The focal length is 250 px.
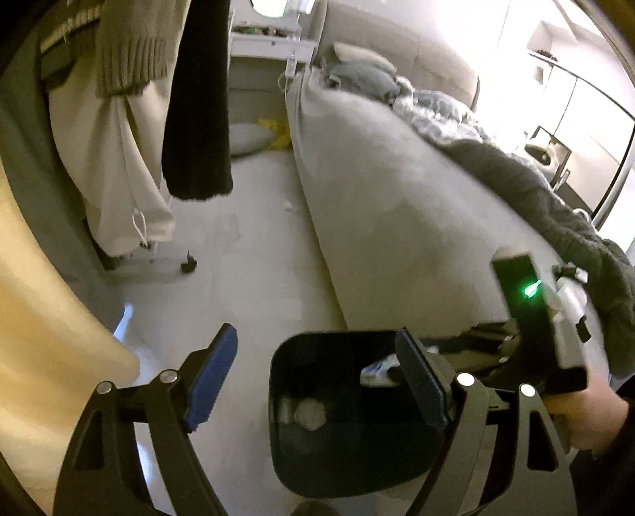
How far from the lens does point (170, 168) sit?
380 mm

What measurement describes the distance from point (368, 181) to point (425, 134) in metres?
0.297

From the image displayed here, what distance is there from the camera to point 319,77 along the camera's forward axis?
3.220 feet

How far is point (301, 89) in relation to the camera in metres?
1.066

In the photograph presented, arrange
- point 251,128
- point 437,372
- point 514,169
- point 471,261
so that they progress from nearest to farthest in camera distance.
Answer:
1. point 437,372
2. point 471,261
3. point 514,169
4. point 251,128

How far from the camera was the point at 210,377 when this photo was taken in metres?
0.080

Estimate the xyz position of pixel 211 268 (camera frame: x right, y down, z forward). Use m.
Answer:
(-0.308, 0.029, 0.668)

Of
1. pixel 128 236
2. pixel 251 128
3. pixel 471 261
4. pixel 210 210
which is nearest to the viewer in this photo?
pixel 471 261

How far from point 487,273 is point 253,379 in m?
0.503

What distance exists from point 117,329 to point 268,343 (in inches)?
16.33

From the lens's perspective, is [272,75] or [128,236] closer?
[128,236]

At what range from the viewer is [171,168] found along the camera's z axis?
38.1 centimetres

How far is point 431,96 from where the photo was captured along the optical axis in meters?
1.161

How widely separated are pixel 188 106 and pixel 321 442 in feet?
2.196

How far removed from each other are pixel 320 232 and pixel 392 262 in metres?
0.347

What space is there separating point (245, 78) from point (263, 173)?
2.642 ft

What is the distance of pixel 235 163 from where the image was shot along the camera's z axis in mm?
1086

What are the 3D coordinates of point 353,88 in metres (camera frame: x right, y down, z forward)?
(0.167, -0.779, 0.925)

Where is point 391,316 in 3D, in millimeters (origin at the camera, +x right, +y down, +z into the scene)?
(121, 95, 379)

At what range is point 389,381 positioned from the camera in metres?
0.193

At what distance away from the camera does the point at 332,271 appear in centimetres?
62.0

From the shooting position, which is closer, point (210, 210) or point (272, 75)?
point (210, 210)
